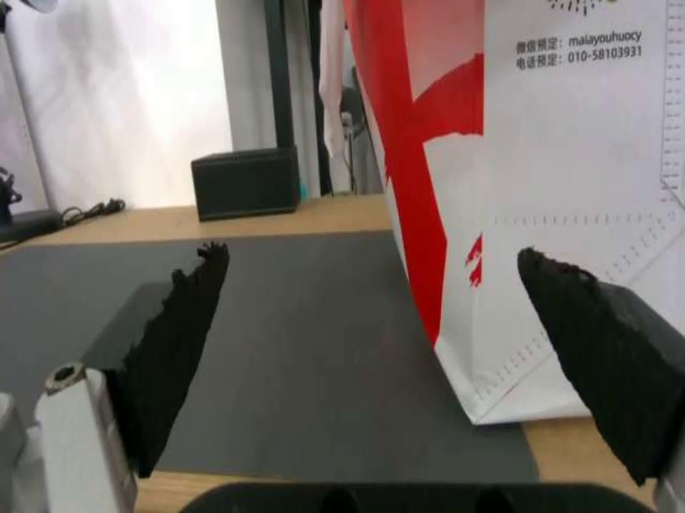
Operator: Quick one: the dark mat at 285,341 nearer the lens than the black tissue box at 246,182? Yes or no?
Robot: Yes
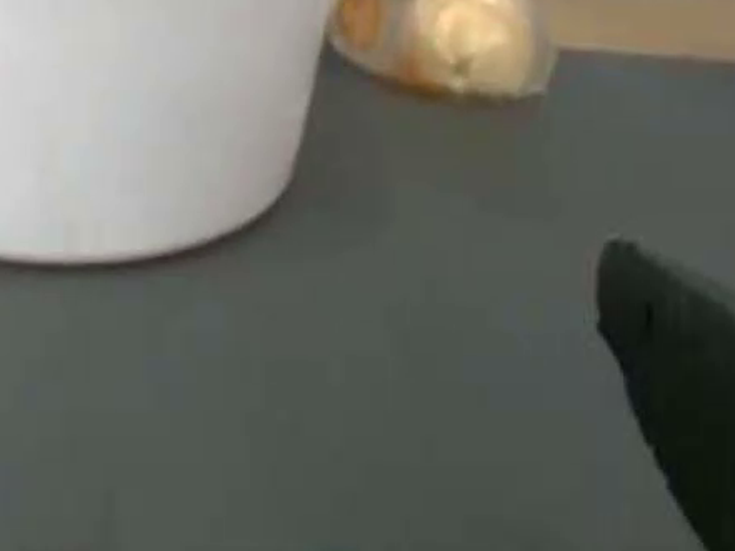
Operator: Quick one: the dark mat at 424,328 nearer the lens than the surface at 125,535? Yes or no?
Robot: No
